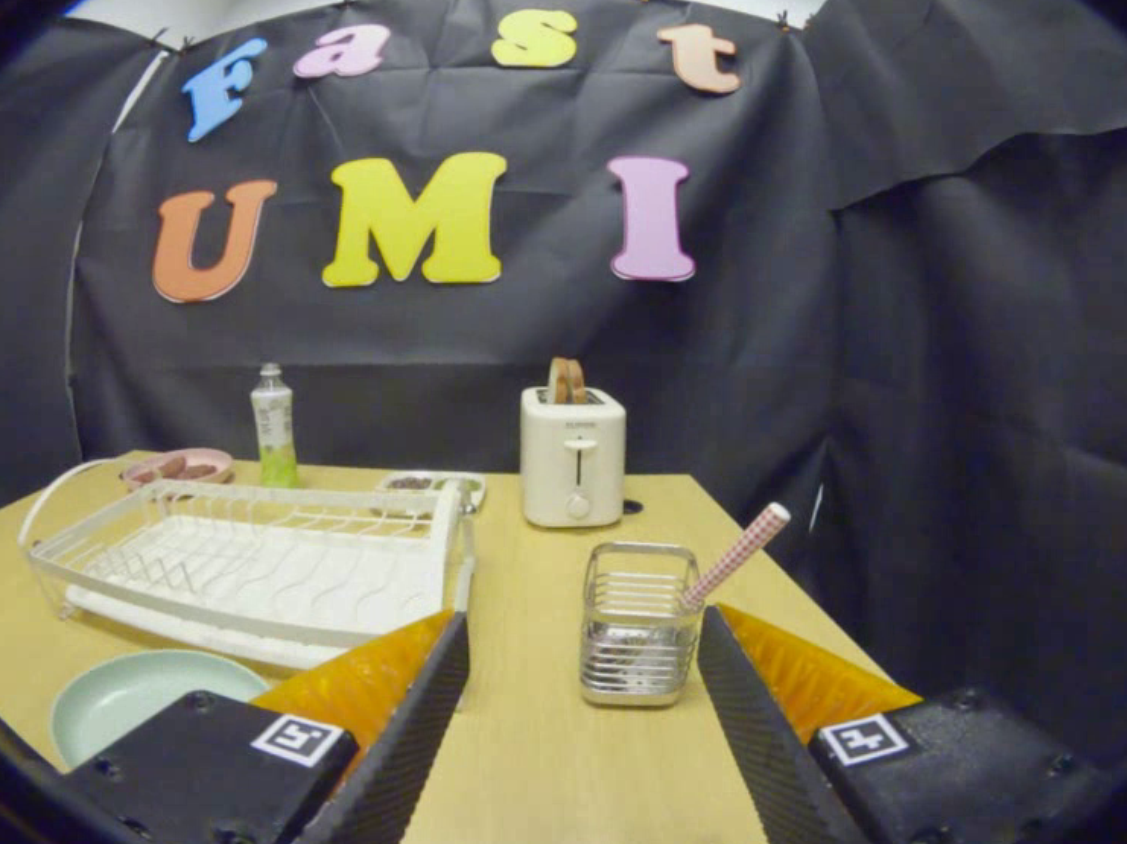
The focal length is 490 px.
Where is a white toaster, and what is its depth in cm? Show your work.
Location: (572, 432)
Endpoints: (520, 456), (624, 456)
Span in the image = 624 - 520 = 104 px
Actual span ≈ 12.2 cm
Distance = focal length * actual span / span in the image = 490 * 12.2 / 104 = 57.5 cm
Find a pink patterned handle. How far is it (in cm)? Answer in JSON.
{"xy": [768, 523], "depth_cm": 25.8}
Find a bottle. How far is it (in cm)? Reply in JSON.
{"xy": [268, 397], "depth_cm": 57.4}
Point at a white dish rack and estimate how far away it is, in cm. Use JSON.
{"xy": [262, 572], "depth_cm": 36.8}
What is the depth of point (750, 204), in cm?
92.1
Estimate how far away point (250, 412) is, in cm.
80.6
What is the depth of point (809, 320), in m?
0.949
